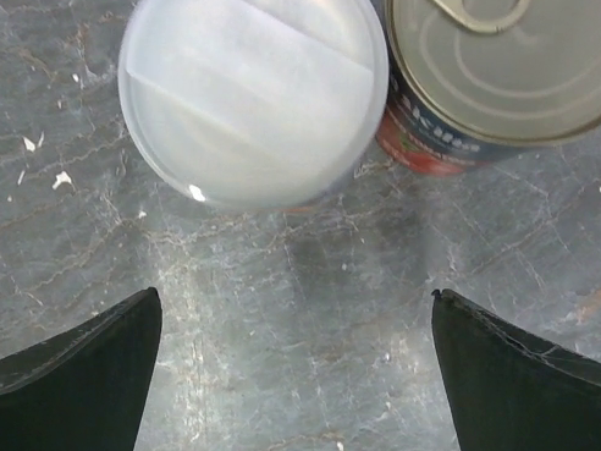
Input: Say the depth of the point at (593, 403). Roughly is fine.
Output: About 67 millimetres from the camera.
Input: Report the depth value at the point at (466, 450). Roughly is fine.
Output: I'd say 117 millimetres.
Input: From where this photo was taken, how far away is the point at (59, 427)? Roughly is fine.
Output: Around 85 millimetres.
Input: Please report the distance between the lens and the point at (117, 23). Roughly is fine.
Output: About 243 millimetres from the camera.
